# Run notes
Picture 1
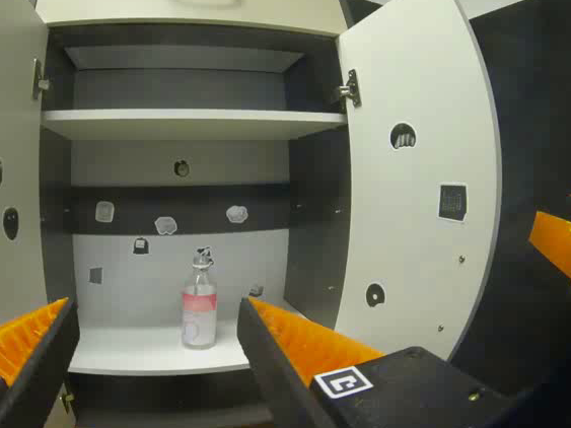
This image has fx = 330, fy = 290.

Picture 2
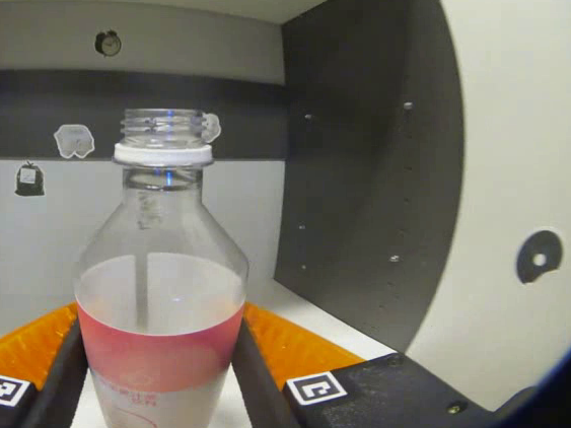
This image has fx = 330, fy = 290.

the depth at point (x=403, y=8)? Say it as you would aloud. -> Twenty-four centimetres
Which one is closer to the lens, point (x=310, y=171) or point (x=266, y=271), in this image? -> Point (x=310, y=171)
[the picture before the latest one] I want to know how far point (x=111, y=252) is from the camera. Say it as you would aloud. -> Sixty centimetres
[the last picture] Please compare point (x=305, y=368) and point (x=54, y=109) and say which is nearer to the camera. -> Point (x=305, y=368)
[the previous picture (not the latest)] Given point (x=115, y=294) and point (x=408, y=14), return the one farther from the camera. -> Point (x=115, y=294)
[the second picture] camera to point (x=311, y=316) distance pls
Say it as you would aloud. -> Thirty-nine centimetres
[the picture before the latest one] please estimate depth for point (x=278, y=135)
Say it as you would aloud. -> Sixty-three centimetres
